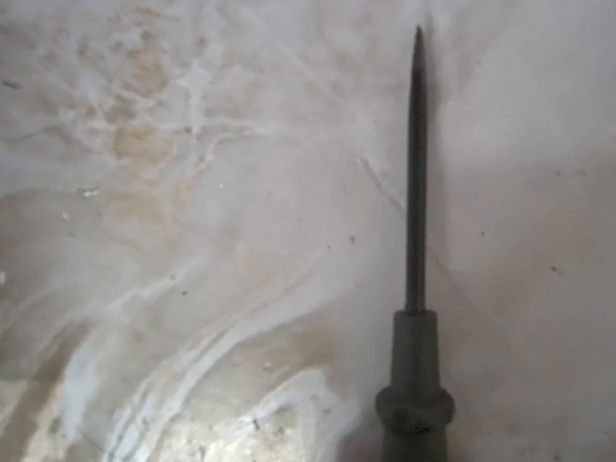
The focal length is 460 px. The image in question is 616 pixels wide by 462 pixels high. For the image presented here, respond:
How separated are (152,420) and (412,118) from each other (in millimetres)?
82

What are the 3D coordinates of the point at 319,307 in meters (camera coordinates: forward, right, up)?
(0.097, 0.003, -0.015)

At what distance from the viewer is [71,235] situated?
112 millimetres

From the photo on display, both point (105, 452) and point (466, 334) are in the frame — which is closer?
point (466, 334)

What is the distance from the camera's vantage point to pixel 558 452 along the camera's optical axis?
0.279 ft

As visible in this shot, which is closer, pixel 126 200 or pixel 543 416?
pixel 543 416

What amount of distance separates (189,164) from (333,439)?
0.062 m

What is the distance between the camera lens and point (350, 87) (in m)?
0.093

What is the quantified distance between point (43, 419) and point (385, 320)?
80 mm

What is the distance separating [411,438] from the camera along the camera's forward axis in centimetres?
8.5

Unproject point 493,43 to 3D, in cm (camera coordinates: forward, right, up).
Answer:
(8.4, 3.6, 3.4)

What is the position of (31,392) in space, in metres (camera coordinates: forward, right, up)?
(0.118, -0.059, -0.034)

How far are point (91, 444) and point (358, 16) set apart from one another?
0.104 metres

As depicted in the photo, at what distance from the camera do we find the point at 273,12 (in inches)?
3.78

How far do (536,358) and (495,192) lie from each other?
0.105 ft

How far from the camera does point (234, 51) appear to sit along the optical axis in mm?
99

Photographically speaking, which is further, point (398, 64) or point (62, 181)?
point (62, 181)

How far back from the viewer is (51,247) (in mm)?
114

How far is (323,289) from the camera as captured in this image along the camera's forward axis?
0.318ft

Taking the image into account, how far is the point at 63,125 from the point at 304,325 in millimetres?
64

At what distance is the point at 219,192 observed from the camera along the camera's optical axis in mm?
102
